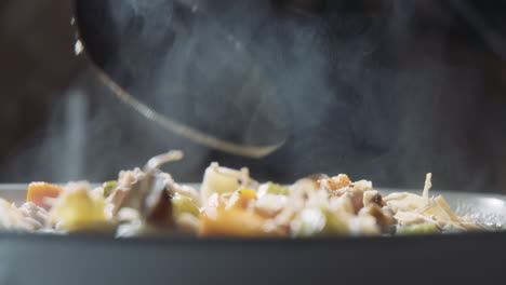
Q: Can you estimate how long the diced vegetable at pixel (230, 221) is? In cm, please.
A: Somewhere around 2.3 centimetres.
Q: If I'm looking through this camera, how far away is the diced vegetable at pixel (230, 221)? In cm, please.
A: Looks like 25.5 centimetres.
